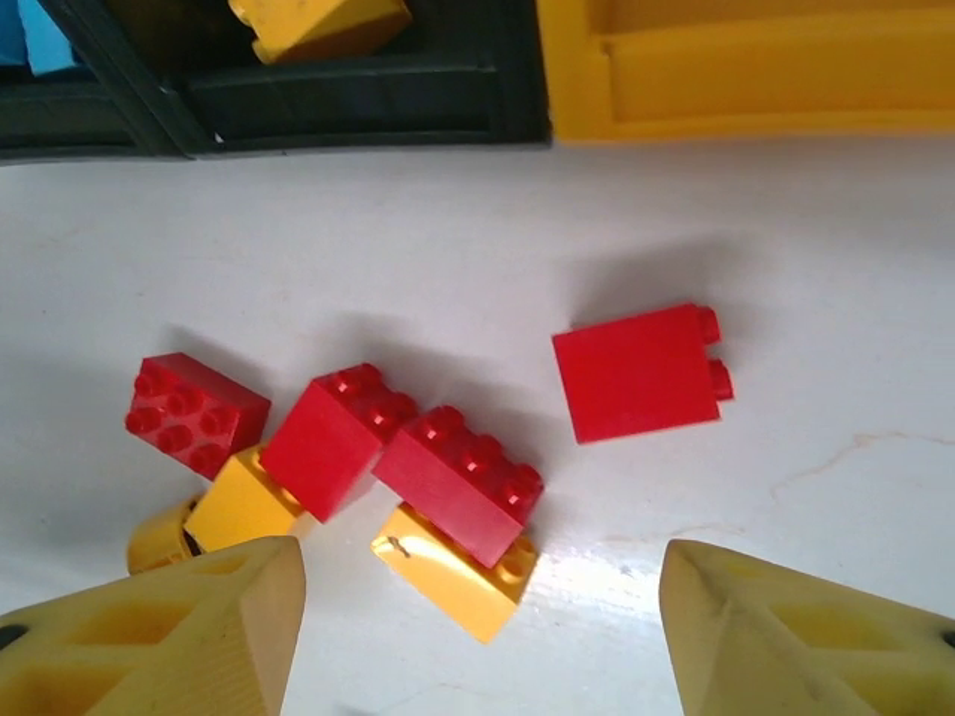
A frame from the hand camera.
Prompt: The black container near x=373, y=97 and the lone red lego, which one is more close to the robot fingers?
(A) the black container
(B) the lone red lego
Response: (B) the lone red lego

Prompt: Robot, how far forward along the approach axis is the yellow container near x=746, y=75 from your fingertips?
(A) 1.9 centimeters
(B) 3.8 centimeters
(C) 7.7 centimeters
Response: (C) 7.7 centimeters

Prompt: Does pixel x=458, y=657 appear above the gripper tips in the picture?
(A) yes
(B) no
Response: (B) no

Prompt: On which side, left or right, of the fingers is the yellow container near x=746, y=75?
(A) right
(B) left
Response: (A) right

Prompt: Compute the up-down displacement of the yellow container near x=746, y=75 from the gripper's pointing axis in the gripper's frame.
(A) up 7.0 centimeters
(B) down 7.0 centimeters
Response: (A) up 7.0 centimeters

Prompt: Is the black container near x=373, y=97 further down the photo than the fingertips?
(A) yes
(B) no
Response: (B) no

